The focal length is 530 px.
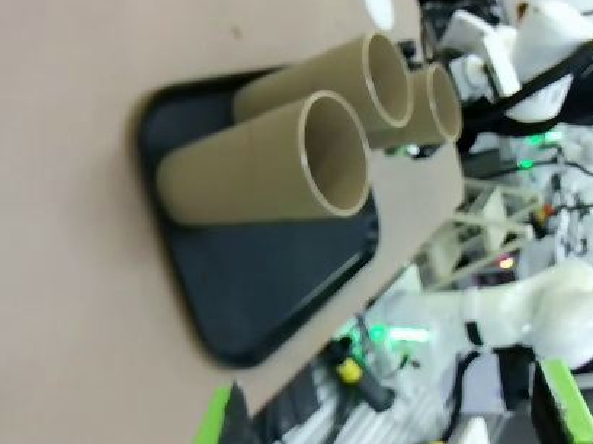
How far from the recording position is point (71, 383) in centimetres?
34.4

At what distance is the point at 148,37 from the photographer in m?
0.434

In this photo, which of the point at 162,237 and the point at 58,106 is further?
the point at 162,237

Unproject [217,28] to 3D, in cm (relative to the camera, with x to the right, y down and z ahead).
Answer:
(-8.3, -19.3, 50.4)

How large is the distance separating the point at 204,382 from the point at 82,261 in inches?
6.04

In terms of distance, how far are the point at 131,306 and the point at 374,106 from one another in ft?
0.820

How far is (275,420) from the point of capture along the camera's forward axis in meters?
0.705

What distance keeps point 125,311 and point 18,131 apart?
0.156m

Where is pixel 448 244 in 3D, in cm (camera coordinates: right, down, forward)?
(71.3, 11.1, 241.9)

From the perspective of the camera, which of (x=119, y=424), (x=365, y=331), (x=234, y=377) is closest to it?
(x=119, y=424)

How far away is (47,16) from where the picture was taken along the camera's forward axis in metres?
0.353

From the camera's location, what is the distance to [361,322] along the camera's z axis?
94.2cm

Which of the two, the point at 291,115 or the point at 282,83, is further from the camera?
the point at 282,83

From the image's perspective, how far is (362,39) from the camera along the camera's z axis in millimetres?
415

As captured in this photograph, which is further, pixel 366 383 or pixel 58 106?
pixel 366 383

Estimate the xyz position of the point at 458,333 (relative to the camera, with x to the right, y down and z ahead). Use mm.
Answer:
(290, 205, 914)

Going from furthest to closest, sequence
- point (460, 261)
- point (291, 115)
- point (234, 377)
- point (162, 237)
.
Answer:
point (460, 261)
point (234, 377)
point (162, 237)
point (291, 115)

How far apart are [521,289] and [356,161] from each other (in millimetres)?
610

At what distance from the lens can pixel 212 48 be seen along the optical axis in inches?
19.63

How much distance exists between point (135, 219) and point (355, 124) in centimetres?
18.8

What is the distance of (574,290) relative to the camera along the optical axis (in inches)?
30.38

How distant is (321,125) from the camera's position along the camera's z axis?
39.6 centimetres

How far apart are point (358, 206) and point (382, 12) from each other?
22.71 inches
